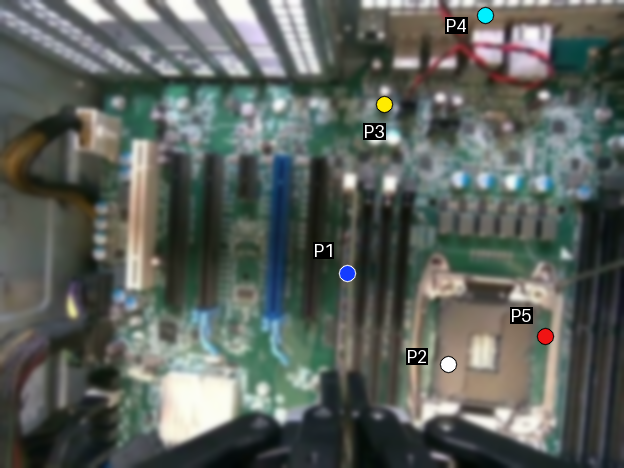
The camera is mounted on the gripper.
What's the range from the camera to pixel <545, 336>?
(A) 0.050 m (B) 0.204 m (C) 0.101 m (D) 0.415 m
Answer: B
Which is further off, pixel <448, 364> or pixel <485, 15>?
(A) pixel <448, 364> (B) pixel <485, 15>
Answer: A
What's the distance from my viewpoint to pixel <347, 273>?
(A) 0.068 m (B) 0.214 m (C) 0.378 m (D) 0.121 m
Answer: B
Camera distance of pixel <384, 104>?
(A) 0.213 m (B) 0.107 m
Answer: A
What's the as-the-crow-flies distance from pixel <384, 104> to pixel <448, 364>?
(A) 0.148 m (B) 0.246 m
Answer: A
